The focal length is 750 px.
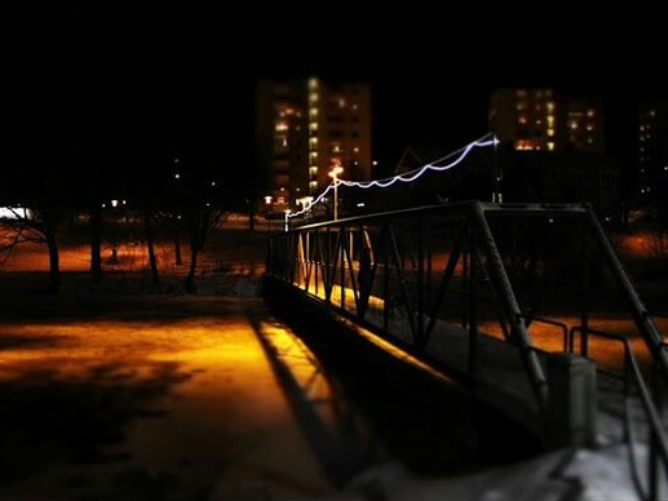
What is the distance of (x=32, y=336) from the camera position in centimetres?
1864

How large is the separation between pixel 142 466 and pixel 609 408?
185 inches

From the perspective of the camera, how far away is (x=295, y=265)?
26.2 m

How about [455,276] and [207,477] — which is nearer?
[207,477]

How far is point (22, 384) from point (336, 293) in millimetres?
11599

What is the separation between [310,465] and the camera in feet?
25.0

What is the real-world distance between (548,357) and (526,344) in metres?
0.83

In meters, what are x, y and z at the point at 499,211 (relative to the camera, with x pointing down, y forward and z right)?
(-0.46, 8.88, 1.94)

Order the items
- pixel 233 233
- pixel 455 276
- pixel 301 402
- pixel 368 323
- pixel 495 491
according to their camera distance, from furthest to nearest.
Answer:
pixel 233 233 → pixel 455 276 → pixel 368 323 → pixel 301 402 → pixel 495 491

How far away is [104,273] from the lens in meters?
49.0

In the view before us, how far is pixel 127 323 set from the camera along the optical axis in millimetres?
22250

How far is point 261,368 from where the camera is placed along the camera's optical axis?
13586 millimetres

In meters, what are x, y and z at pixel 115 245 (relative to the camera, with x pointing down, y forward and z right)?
(-0.31, 51.82, -15.11)

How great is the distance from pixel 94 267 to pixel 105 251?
78.1ft

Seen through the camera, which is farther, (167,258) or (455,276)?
(167,258)

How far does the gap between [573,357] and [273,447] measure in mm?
3547

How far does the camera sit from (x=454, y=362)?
9.70 m

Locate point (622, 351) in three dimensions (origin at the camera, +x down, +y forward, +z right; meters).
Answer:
(2.05, 15.35, 5.81)

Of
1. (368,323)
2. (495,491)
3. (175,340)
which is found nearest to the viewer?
(495,491)

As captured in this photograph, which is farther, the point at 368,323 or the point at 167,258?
the point at 167,258

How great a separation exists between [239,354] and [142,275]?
109 ft

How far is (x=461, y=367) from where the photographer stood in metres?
9.34

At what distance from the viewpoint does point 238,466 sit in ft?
24.6
